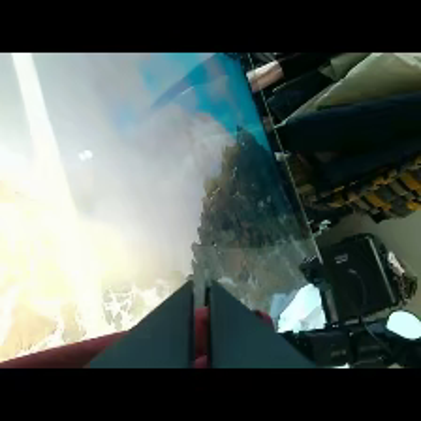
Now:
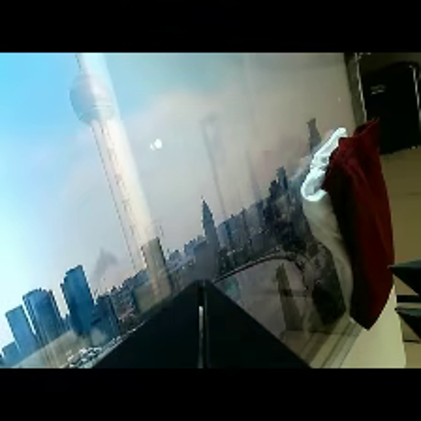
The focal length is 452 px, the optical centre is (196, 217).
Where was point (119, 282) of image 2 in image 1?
out of view
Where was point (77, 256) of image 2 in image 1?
out of view
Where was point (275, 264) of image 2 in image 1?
out of view
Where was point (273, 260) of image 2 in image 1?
out of view
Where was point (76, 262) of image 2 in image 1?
out of view
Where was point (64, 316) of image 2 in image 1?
out of view
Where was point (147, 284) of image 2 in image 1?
out of view
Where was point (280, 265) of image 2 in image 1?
out of view
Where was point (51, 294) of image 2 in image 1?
out of view
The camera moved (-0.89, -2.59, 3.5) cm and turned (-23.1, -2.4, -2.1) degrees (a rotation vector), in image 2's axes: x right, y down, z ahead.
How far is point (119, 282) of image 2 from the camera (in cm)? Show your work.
Match in image 1: out of view, so can't triangulate
Estimated depth ≈ 37.5 cm
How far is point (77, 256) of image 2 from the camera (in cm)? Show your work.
Match in image 1: out of view, so can't triangulate
Estimated depth ≈ 34.7 cm
